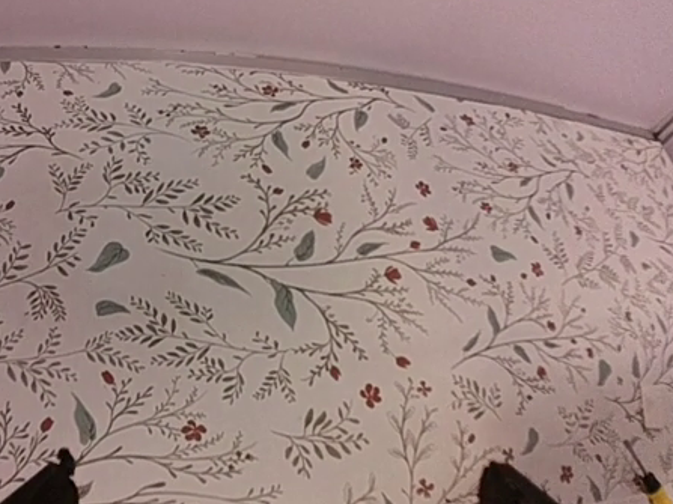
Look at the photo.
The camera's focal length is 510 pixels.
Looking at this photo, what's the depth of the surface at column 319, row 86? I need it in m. It's 0.503 m away.
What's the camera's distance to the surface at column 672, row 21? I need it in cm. It's roughly 59.1 cm from the lens.
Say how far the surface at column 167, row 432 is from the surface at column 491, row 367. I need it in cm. About 26.1 cm apart.
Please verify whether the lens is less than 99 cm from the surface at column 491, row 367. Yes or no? yes
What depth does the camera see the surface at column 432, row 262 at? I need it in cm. Close to 44.2 cm.
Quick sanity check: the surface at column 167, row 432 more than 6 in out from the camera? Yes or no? yes
